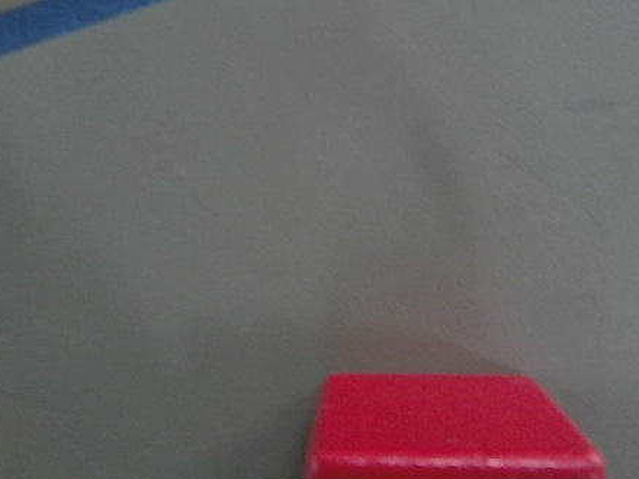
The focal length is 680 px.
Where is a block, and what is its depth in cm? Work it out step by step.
Location: (395, 434)
Edges: (311, 436), (583, 436)
Apparent span = 583 - 311 = 272 px
Actual span ≈ 4.9 cm
Depth = focal length × actual span / apparent span = 680 × 4.9 / 272 = 12.3 cm
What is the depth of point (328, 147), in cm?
16.3
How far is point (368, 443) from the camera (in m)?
0.115
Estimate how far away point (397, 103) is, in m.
0.164
